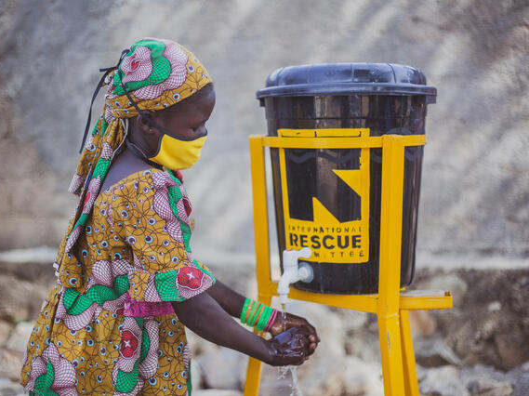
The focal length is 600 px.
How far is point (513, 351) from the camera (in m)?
3.031
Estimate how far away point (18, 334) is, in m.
3.611
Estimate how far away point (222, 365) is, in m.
3.178
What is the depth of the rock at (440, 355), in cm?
310.4
